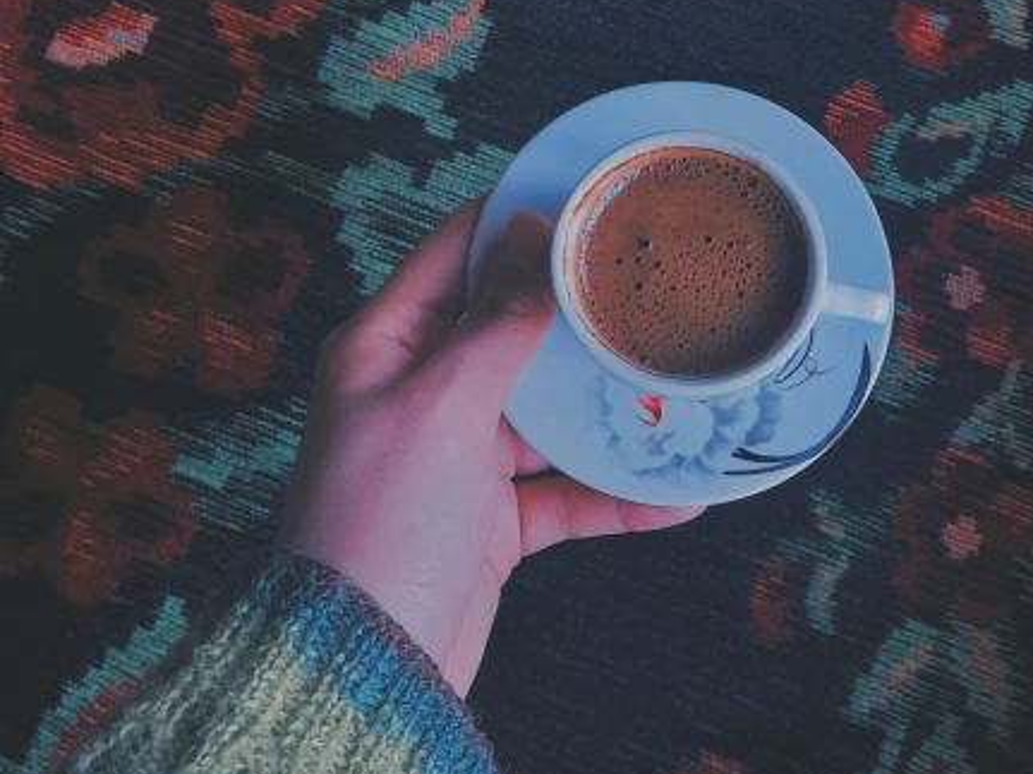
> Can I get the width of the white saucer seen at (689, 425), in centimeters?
about 11.4 centimeters
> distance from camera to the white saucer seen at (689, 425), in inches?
about 19.6 inches
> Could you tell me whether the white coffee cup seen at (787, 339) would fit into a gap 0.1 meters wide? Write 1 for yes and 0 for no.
1
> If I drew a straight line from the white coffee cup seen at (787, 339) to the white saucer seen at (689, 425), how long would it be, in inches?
about 1.7 inches
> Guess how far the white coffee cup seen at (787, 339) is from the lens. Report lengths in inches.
about 18.7 inches
